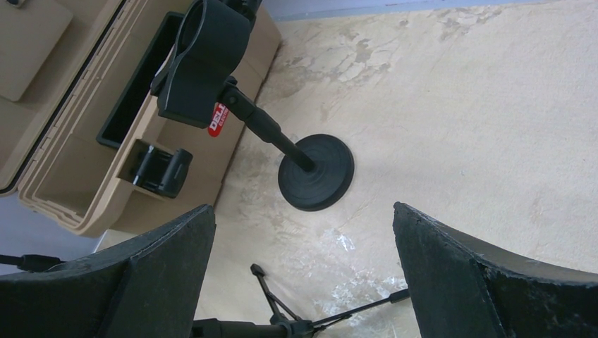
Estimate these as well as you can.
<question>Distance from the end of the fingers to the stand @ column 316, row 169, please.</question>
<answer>Something like 25.5 cm.</answer>
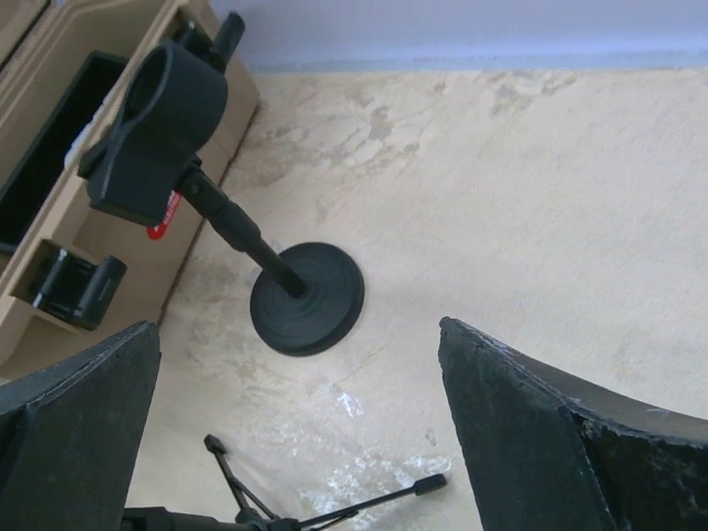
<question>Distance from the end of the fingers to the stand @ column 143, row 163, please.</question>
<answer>Something like 16.8 cm.</answer>
